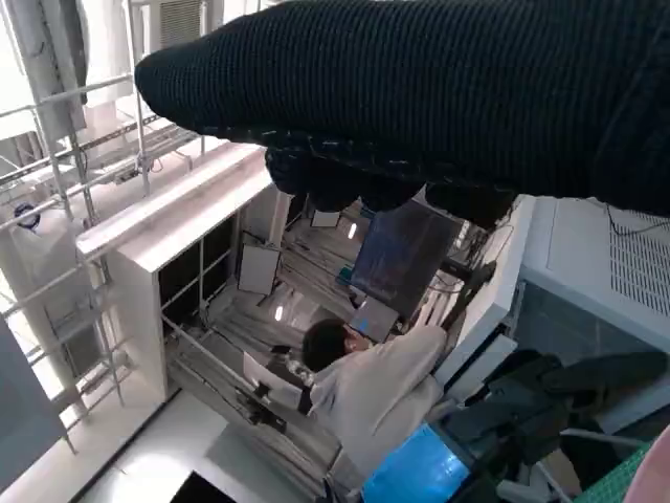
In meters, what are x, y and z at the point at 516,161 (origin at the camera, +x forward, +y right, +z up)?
(0.062, 0.027, 0.013)

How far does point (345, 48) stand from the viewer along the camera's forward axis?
0.214ft

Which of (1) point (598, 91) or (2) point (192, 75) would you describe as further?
(2) point (192, 75)

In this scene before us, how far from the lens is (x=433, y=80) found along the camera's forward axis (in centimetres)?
6.2

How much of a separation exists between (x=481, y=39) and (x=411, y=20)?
0.011 m

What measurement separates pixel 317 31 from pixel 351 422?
3.813 ft

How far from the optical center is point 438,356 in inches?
42.18

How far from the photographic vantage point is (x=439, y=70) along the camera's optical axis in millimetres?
61

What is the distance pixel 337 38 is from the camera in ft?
0.216

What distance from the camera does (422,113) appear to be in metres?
0.064

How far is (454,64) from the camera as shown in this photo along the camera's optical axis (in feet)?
0.198

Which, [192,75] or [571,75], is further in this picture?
[192,75]

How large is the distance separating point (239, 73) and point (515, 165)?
4.9cm

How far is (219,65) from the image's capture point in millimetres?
76

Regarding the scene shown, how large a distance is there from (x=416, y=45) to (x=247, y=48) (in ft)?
0.098

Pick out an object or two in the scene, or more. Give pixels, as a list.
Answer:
- seated person [367,389]

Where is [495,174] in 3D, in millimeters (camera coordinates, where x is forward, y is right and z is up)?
(65, 25, 12)
